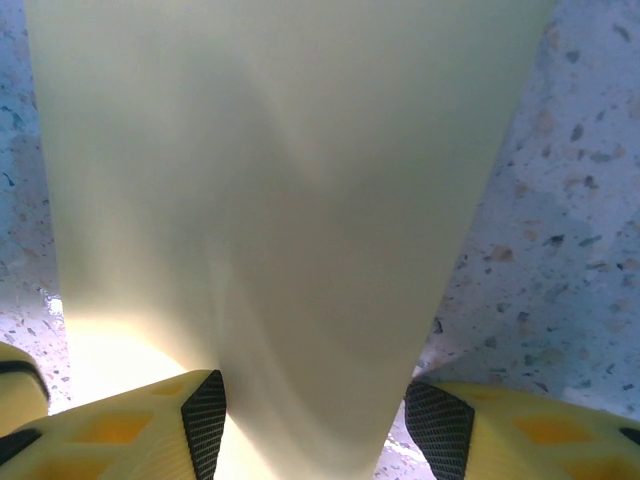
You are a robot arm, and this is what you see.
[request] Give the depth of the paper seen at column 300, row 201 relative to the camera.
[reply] Maybe 0.074 meters.
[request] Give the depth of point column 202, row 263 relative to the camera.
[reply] Maybe 0.085 meters.
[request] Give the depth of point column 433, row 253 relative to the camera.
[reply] Maybe 0.073 meters.
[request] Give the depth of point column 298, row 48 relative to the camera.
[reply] Maybe 0.064 meters.
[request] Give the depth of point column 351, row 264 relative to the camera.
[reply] Maybe 0.077 meters.
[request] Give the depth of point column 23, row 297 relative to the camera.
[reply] Maybe 0.105 meters.
